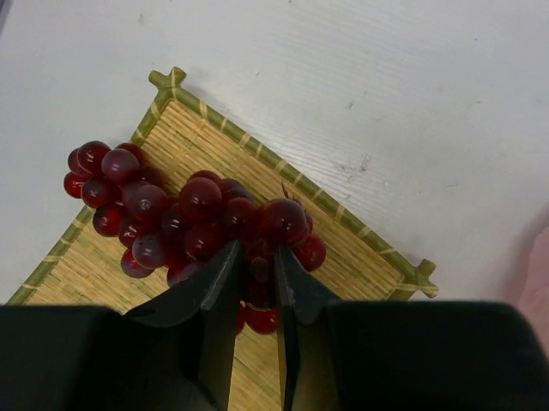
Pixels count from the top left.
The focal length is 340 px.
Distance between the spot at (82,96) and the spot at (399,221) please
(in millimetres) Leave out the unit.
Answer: 245
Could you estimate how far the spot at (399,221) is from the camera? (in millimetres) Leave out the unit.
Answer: 228
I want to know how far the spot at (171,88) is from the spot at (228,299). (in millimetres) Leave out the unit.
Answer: 157
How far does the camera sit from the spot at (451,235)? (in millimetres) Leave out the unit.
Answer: 225
